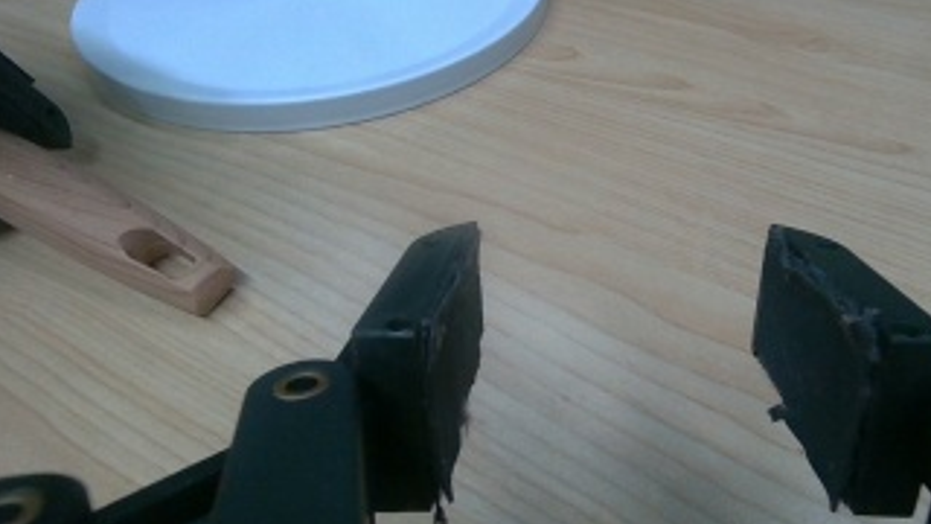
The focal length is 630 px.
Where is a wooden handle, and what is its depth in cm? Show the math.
Location: (21, 181)
Edges: (63, 248), (98, 181)
Span in pixels = sqrt((98 - 63)^2 + (248 - 181)^2) = 76 px
Physical span: about 2.1 cm
Distance = focal length * physical span / span in pixels = 630 * 2.1 / 76 = 17.4 cm
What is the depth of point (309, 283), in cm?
17.8
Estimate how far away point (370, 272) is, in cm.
18.1
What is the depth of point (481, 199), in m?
0.202
